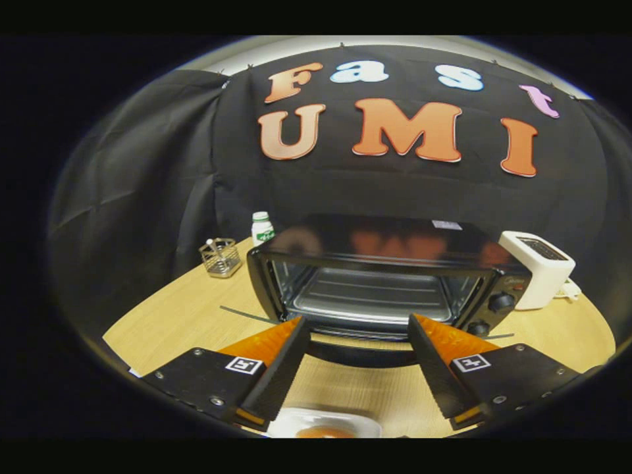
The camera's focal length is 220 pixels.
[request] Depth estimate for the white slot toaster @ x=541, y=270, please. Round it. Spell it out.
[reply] Ten inches
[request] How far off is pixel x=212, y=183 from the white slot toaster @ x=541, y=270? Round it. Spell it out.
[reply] Forty-eight inches
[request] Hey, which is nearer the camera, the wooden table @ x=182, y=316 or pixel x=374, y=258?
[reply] Pixel x=374, y=258
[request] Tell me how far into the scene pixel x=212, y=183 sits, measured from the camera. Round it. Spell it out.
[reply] Thirty-six inches
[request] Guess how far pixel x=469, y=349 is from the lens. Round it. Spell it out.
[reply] Three inches
